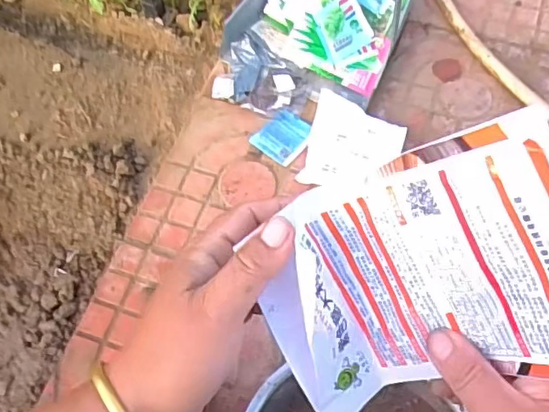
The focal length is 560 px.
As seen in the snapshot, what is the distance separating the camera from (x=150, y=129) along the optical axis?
3.210 ft

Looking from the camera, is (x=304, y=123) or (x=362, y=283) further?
(x=304, y=123)

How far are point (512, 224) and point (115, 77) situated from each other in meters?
0.93

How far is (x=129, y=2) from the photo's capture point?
3.734 ft

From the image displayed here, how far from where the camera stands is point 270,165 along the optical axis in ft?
3.02

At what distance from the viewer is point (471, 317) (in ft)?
0.94

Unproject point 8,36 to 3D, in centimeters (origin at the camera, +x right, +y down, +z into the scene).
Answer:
(-51.5, -32.8, 111.2)

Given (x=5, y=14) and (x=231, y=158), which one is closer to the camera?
(x=231, y=158)

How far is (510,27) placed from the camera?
101.8 cm

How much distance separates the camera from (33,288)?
33.74 inches

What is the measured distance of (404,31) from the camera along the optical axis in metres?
1.05

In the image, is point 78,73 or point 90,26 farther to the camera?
point 90,26

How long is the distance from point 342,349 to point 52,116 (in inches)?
33.39

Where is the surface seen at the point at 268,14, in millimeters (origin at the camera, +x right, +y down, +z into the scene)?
(-11, -353, 1027)

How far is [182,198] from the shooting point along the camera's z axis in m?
0.91

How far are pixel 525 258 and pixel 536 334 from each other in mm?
42

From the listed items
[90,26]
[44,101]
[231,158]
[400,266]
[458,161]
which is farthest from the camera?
[90,26]

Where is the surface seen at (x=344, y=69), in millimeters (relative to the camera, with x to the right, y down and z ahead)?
(123, -241, 974)

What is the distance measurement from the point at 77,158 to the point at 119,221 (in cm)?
14.8

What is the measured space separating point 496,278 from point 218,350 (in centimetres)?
13.8

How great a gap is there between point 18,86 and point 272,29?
0.48 metres

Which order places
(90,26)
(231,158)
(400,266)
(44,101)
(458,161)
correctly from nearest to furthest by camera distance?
1. (458,161)
2. (400,266)
3. (231,158)
4. (44,101)
5. (90,26)

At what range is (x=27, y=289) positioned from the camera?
33.75 inches
